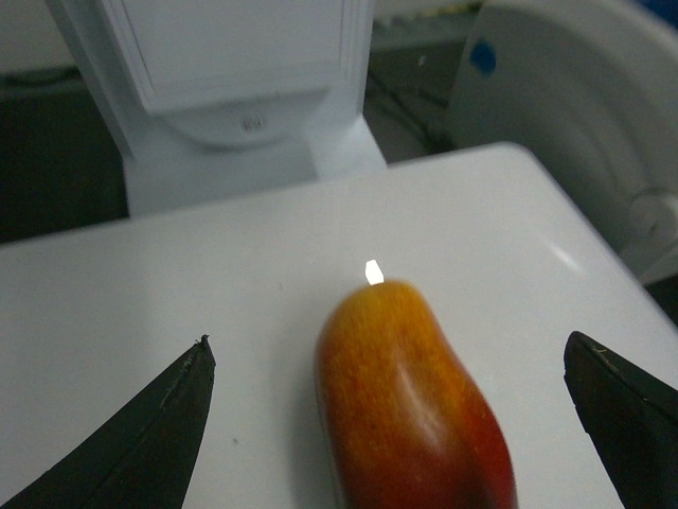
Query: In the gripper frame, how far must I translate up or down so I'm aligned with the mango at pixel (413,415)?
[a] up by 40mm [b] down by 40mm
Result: [b] down by 40mm
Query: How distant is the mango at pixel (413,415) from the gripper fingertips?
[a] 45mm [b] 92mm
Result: [a] 45mm
